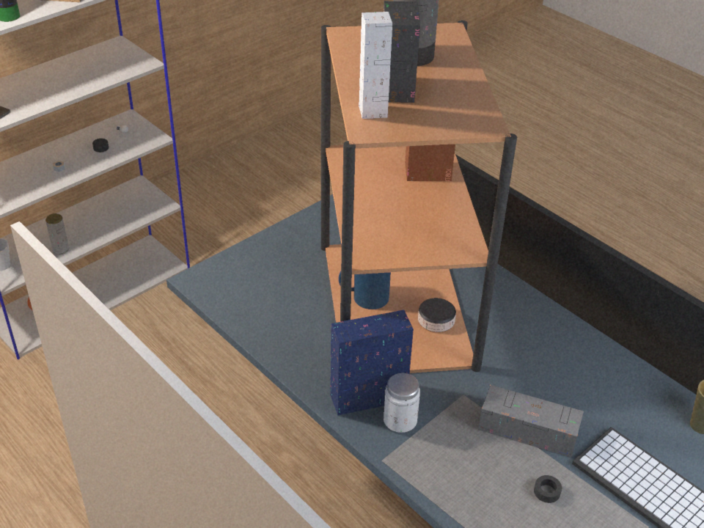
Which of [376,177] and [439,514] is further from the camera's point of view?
[376,177]

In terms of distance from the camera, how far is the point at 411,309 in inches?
89.50

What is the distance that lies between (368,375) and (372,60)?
25.38 inches

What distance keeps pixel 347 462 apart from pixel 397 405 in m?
1.037

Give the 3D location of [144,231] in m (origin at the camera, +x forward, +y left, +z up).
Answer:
(3.743, 0.794, 0.125)

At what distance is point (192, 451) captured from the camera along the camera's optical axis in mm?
1719

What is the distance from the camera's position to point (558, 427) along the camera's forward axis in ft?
6.360

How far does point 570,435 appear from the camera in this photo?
192.8cm

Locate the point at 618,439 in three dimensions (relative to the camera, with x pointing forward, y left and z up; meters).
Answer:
(1.986, -0.542, -0.357)

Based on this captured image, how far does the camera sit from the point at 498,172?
4087 mm

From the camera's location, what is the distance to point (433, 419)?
203.5cm

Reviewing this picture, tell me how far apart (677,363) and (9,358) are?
2.131 m

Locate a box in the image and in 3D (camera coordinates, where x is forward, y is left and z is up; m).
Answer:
(530, 420), at (1.951, -0.357, -0.313)

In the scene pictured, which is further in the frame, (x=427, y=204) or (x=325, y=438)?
(x=325, y=438)

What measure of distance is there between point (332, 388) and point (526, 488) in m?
0.442

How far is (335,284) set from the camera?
2.335 meters

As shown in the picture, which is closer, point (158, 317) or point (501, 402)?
point (501, 402)

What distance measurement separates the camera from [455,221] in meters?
2.048
